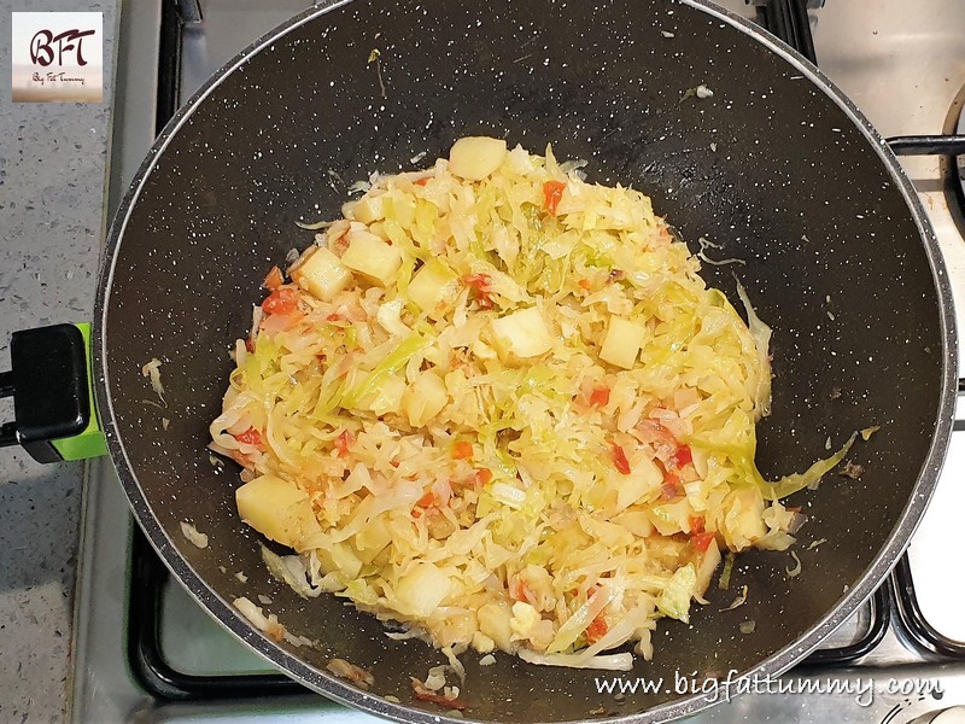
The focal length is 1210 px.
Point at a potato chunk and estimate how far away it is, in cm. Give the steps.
Location: (276, 511)
Edges: (239, 488), (319, 532)
Span in the image = √((319 − 239)² + (532 − 488)²) = 91 px
Real span ≈ 3.1 cm
Distance = focal length × real span / span in the image = 1210 × 3.1 / 91 = 41.2 cm
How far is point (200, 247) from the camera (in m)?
0.424
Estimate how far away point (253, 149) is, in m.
0.431
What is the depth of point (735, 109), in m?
0.442
